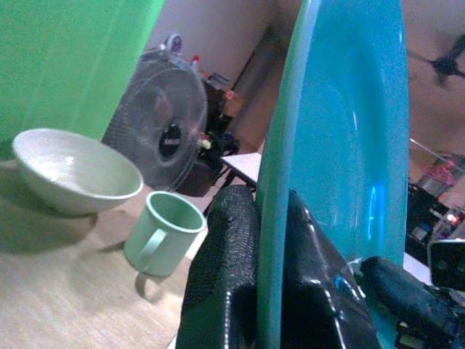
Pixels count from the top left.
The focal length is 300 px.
Query: What's the distance from my viewpoint to the white bowl at <73, 168>?
Result: 17.0 in
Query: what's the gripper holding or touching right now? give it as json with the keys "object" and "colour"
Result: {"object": "thin curved plate-like item", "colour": "blue"}
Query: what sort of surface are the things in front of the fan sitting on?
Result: a light beige tabletop
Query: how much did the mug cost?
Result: can't tell from the photo
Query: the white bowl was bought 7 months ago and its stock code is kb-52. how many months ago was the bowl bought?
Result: the bowl was bought 7 months ago.
Query: Would you mind estimating how wide the pale green mug at <160, 232> is?
Result: 2.9 in
